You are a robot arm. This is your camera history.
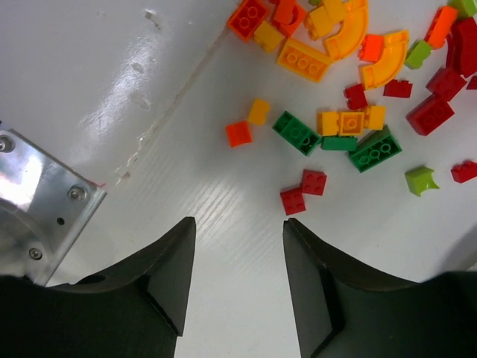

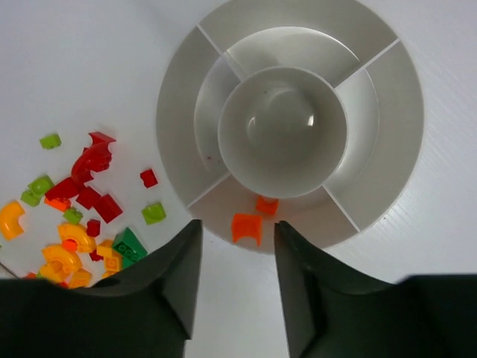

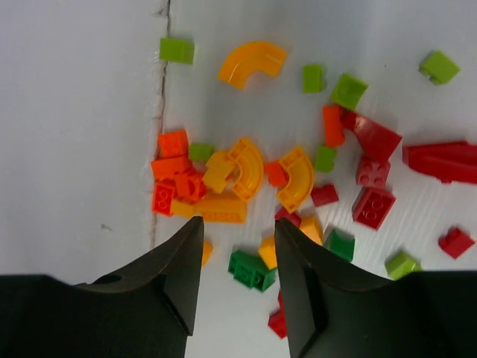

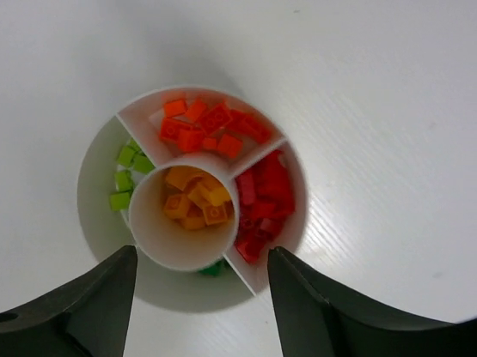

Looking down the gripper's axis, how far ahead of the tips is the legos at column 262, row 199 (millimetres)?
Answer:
about 83 millimetres
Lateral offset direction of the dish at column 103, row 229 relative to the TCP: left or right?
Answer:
left
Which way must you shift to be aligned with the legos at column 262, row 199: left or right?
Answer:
right
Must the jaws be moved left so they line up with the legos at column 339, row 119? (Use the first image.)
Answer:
no
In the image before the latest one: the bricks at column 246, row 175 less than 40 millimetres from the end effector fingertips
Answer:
no
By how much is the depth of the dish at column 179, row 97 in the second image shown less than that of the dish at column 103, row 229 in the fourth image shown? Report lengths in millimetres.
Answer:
55 millimetres
